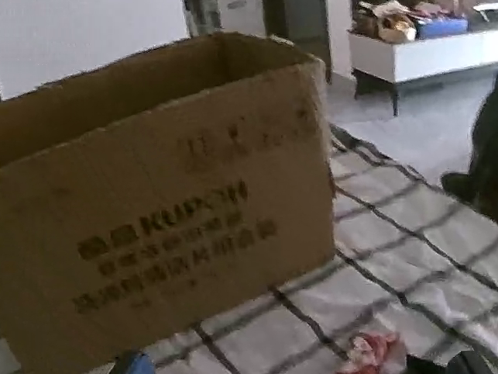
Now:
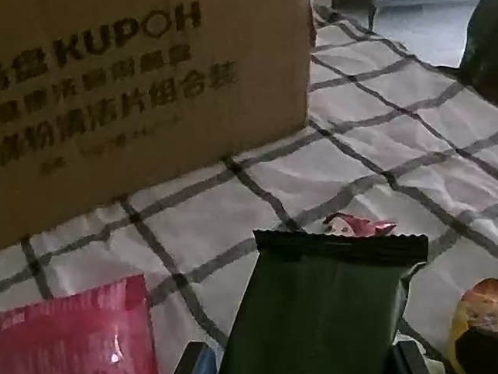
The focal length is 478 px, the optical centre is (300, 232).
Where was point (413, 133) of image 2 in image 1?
[421, 253]
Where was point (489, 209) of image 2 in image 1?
[479, 315]
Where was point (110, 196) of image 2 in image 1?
[185, 324]
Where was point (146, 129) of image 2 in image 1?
[211, 274]
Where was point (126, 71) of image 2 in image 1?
[194, 235]
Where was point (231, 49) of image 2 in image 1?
[272, 210]
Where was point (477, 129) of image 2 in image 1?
[474, 243]
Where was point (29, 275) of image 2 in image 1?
out of view
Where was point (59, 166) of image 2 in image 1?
[147, 305]
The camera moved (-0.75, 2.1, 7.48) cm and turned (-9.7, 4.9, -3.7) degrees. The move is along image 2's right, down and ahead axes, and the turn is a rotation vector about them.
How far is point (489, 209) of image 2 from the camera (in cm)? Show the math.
In image 1: (479, 315)
Lens distortion: too large to triangulate
Depth ≈ 22.6 cm
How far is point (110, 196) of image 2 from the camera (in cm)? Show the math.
In image 1: (185, 324)
Lens distortion: too large to triangulate
Depth ≈ 22.8 cm
